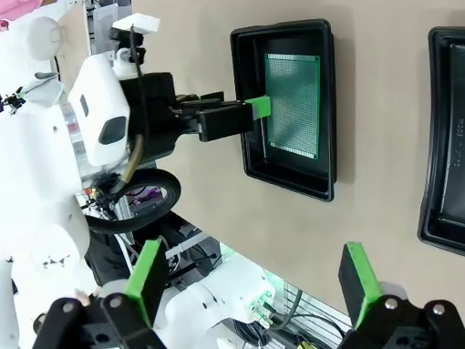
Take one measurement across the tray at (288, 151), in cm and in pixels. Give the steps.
True size ≈ 19.0 cm
Opposite edges: (280, 24), (295, 191)
Apparent size = √((295 − 280)² + (191 − 24)²) = 168 px
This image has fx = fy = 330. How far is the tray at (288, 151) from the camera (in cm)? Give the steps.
Depth = focal length × true size / apparent size = 330 × 19.0 / 168 = 37.3 cm
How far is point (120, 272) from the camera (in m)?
1.68
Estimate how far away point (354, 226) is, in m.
0.37
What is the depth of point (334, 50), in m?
0.32
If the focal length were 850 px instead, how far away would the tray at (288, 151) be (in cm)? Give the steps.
Depth = focal length × true size / apparent size = 850 × 19.0 / 168 = 96.1 cm
